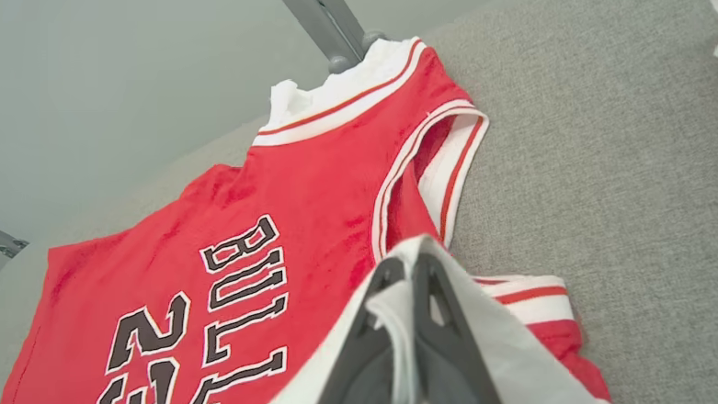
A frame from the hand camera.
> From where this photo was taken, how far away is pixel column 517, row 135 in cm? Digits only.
23.3
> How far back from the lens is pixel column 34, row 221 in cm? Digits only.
112.7
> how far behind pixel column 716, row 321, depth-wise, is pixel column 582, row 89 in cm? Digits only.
9.0
